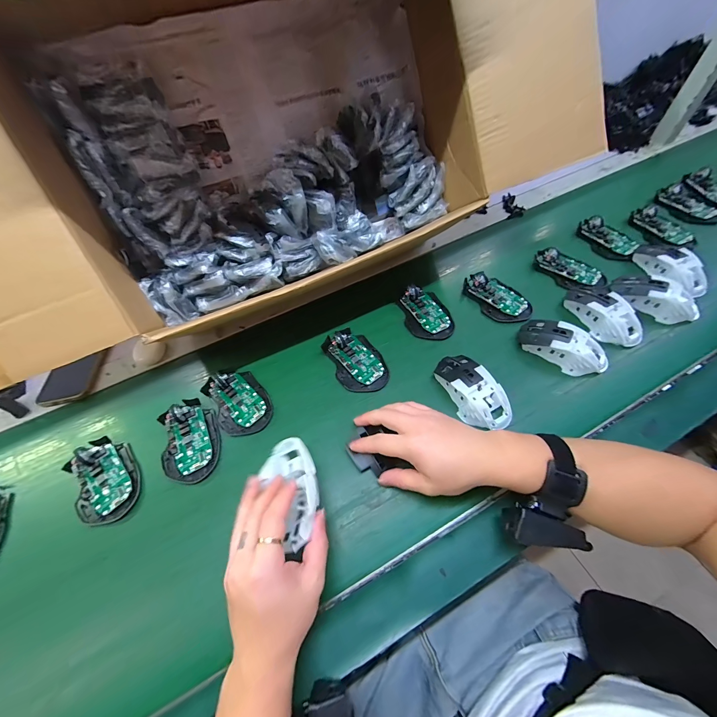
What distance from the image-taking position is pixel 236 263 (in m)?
0.440

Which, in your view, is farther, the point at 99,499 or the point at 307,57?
the point at 307,57

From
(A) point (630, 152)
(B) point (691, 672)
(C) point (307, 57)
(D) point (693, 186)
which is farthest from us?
(A) point (630, 152)

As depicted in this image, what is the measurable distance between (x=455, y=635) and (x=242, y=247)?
0.590 meters

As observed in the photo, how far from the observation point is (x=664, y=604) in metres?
0.761

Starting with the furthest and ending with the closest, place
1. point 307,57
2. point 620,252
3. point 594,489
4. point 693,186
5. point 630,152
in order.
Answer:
point 630,152, point 693,186, point 620,252, point 307,57, point 594,489

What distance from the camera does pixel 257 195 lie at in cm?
43.2

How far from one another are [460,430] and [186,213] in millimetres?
447

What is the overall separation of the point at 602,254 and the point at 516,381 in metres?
0.302

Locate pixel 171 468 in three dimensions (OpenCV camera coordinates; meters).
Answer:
(-0.237, 0.140, 0.385)

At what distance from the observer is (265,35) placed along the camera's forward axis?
0.428 metres

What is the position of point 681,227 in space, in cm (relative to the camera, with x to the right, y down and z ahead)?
(58.2, -23.6, 54.5)

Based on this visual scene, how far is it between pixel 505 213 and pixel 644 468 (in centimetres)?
54.4

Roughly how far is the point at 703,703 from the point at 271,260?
697mm

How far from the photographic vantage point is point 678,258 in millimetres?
470

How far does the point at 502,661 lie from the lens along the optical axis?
1.172ft

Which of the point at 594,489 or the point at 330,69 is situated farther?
the point at 330,69

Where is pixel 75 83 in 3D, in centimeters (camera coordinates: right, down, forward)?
(-32.1, -31.2, 34.3)

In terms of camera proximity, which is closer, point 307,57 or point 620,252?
point 307,57

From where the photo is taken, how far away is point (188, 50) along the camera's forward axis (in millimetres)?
406

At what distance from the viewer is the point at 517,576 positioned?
1.411 feet

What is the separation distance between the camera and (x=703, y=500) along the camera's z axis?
0.831 feet

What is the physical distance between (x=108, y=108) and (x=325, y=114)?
28.4 centimetres
